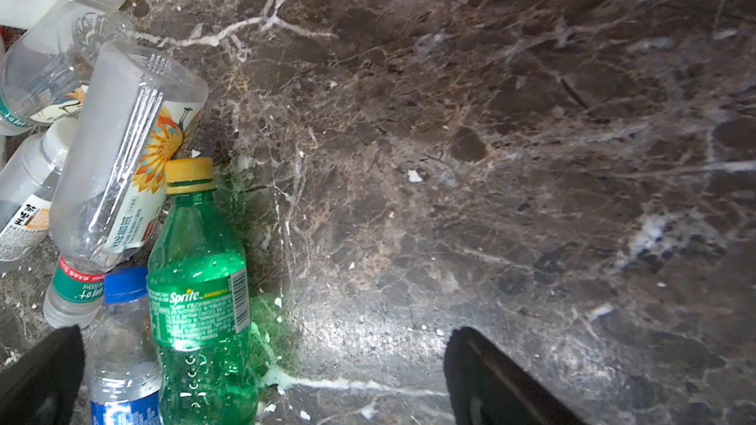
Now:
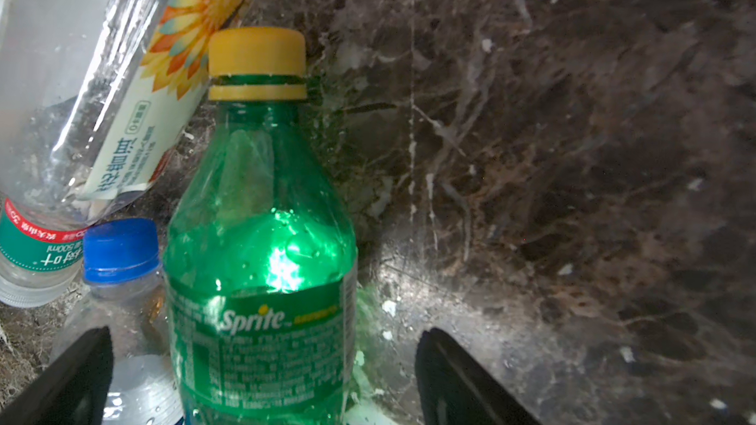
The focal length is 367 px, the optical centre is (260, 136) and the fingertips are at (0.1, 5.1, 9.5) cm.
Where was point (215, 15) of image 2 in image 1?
[167, 153]
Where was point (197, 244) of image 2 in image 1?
[160, 265]
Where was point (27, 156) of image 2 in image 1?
[76, 230]
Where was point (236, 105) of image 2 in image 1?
[179, 195]
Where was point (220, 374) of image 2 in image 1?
[171, 327]
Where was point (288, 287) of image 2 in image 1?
[201, 279]
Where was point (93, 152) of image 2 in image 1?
[110, 225]
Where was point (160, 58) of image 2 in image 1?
[141, 176]
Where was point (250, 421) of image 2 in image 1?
[185, 350]
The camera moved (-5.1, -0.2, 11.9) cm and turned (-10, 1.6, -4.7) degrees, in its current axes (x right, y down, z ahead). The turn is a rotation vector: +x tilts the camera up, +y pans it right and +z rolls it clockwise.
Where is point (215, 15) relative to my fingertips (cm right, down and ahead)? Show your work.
Match in image 1: (167, 153)
Lens distortion: small, but non-square pixels can throw off triangulation
Depth ≈ 11.2 cm
Right of the camera ≈ -1.4 cm
Down from the camera ≈ -3.4 cm
Offset = (right, down, depth) - fingertips = (-1.4, -3.4, 11.2) - (0.1, 5.1, 9.5) = (-1.5, -8.5, 1.7) cm
Would closing now pinch that exact spot? no
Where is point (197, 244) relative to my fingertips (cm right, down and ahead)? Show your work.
Match in image 1: (160, 265)
Lens distortion: small, but non-square pixels can throw off triangulation
Depth ≈ 10.3 cm
Right of the camera ≈ -1.8 cm
Down from the camera ≈ 2.8 cm
Offset = (right, down, depth) - fingertips = (-1.8, 2.8, 10.3) - (0.1, 5.1, 9.5) = (-1.9, -2.3, 0.8) cm
Would closing now pinch that exact spot? no
